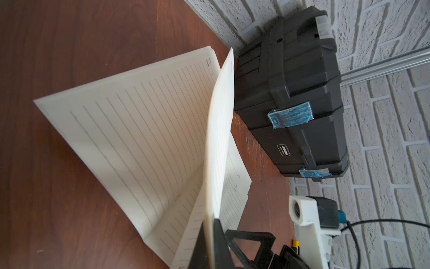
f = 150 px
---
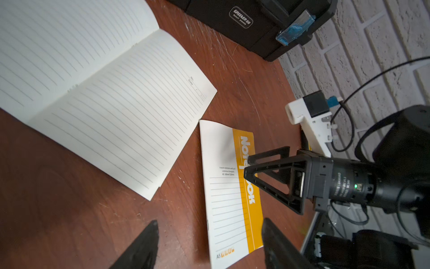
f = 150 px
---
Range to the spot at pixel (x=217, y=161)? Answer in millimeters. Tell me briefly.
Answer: Estimated at 257mm.
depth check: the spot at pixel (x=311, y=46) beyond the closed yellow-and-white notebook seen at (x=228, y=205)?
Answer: yes
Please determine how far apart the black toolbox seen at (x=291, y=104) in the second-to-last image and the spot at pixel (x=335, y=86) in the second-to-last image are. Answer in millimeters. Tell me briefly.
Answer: My estimate is 68mm.
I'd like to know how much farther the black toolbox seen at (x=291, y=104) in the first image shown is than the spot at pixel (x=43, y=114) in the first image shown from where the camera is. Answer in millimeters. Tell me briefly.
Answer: Around 149mm, I think.
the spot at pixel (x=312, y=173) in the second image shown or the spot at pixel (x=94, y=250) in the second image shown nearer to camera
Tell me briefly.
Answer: The spot at pixel (x=94, y=250) in the second image shown is the nearer one.
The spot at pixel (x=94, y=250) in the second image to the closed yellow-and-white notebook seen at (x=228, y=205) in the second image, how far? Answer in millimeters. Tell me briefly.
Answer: Roughly 175mm.
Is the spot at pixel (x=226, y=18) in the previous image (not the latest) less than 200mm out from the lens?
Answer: no
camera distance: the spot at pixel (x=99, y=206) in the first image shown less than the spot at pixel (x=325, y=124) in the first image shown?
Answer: yes
